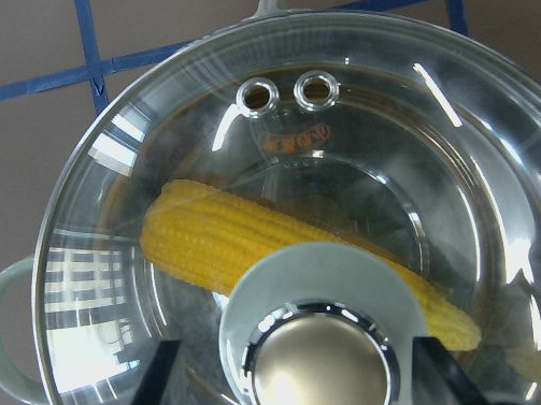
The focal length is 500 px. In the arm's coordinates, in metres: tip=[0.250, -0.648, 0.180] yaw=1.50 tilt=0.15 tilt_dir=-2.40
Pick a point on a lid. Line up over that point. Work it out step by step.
Lid: pixel (226, 118)
Going straight down, the gripper lands at: (296, 358)
Error right in the image ≈ -0.035 m
Error up in the image ≈ 0.087 m
Image right, in the arm's axes = (cos(yaw), sin(yaw)) = (cos(1.50), sin(1.50)) = (0.071, 0.997)
Image up, in the arm's axes = (-sin(yaw), cos(yaw)) = (-0.997, 0.071)
Move = error right · image right + error up · image up = -0.035 · (0.071, 0.997) + 0.087 · (-0.997, 0.071) = (-0.089, -0.029) m
Goal = tip + move = (0.250, -0.648) + (-0.089, -0.029) = (0.161, -0.677) m
Length of the move = √((-0.089)² + (-0.029)²) = 0.094 m
Lined up to begin with (within 0.02 m)? 0.094 ≥ 0.02, so no
